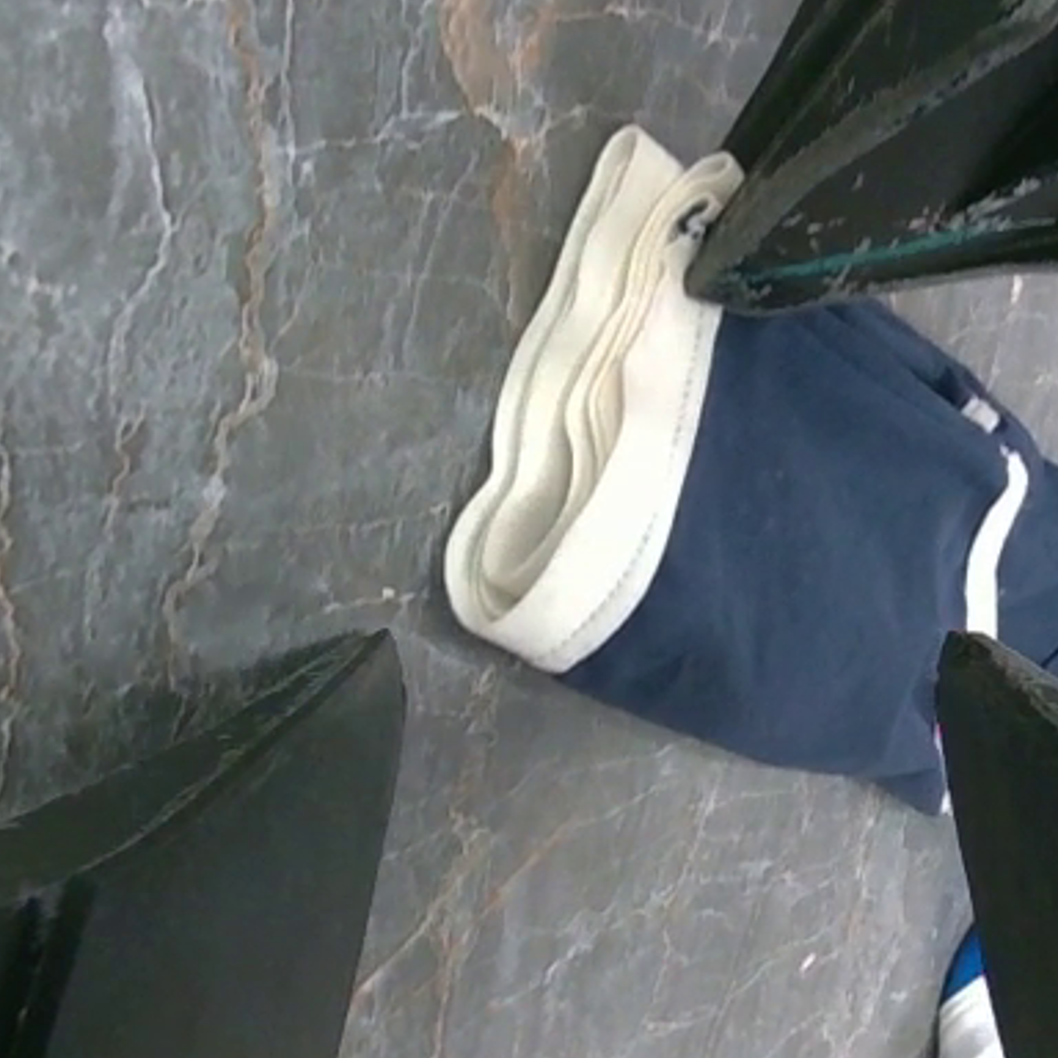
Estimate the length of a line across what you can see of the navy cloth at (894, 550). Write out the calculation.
Actual size ≈ 8.0 cm
Opposite edges: (795, 768), (974, 378)
Apparent size = √((974 - 795)² + (768 - 378)²) = 429 px
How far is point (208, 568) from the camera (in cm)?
13.2
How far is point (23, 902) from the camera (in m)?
0.068
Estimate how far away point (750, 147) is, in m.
0.153
